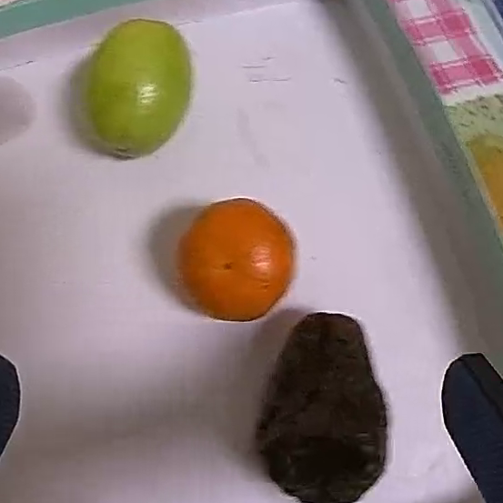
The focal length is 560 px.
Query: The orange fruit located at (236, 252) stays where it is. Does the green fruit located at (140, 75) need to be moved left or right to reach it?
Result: Right.
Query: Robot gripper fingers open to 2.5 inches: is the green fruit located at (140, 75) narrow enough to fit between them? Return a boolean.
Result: True
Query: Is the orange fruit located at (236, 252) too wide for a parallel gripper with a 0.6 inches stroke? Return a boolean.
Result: True
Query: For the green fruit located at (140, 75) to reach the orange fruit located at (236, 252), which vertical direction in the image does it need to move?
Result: Down.
